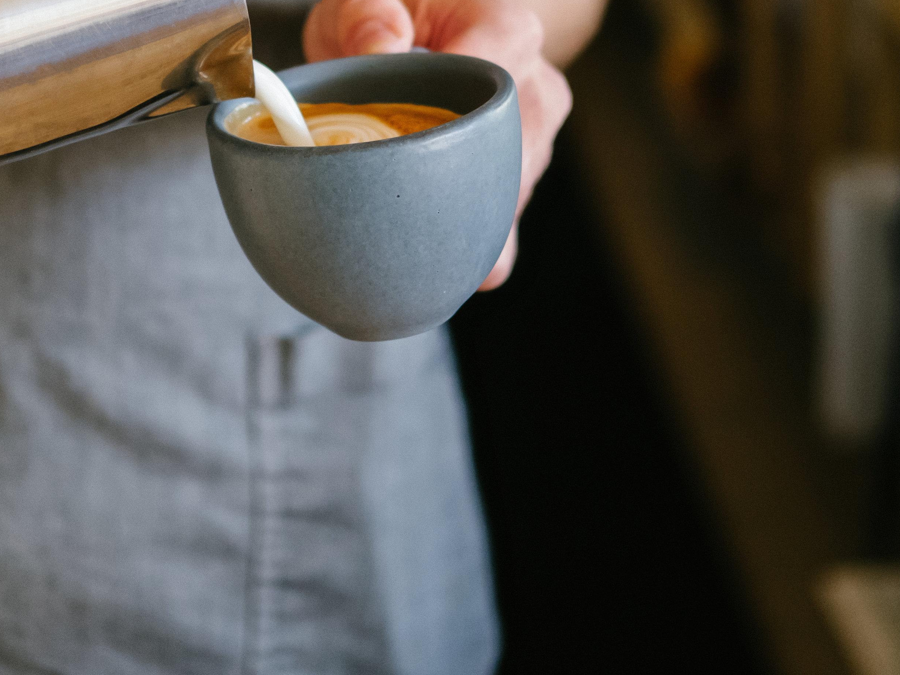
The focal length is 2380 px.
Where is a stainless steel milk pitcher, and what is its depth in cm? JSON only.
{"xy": [62, 6], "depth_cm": 71.8}
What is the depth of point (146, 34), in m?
0.730
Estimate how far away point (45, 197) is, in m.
0.883
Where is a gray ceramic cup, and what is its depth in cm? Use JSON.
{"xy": [378, 193], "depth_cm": 70.4}
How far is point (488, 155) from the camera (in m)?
0.715
